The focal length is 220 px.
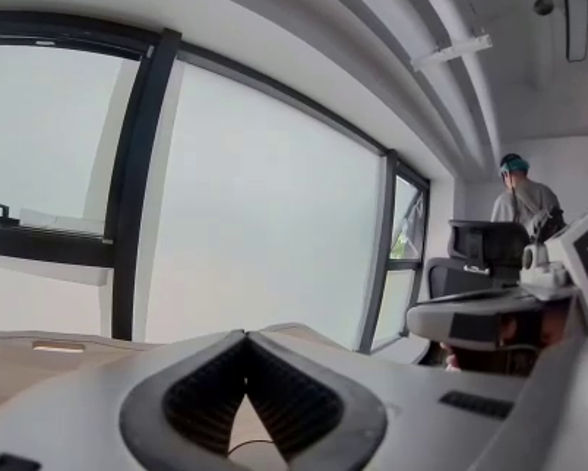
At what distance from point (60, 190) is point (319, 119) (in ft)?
4.364

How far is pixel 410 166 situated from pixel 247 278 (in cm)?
184.3

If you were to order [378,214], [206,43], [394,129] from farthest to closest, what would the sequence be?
[378,214]
[394,129]
[206,43]

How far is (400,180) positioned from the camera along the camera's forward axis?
2.085 m

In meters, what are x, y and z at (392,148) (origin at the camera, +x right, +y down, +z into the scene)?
(0.798, -0.669, 1.666)

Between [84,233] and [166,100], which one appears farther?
[166,100]

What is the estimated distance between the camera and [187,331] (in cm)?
85.3

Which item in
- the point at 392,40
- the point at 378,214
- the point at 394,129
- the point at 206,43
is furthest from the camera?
the point at 378,214

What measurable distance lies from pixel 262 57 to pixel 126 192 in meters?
0.809

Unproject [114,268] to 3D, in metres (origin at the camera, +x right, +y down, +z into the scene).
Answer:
(-0.577, 0.118, 0.569)

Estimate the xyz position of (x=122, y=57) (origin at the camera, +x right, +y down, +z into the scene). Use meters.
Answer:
(-0.613, -0.685, 0.521)

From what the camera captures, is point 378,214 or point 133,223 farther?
point 378,214

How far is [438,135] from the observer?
1.744m

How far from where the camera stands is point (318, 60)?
81.1cm

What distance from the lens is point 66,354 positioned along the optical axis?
26.1 centimetres

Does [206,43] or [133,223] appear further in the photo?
[206,43]

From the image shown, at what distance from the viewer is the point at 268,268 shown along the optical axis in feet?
3.599

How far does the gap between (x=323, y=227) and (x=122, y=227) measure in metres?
1.053

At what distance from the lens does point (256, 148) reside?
0.992 metres

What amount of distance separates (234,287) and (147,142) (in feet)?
2.349

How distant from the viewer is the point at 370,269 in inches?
68.28

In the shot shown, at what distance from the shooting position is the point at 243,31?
0.642 meters

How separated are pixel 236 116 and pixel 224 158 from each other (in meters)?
0.218
